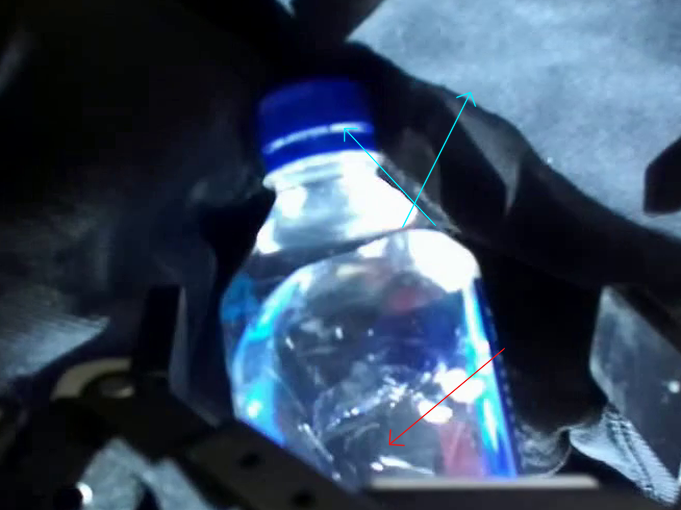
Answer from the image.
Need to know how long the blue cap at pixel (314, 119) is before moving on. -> Around 2.7 cm.
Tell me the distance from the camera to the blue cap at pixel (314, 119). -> Around 17.1 cm.
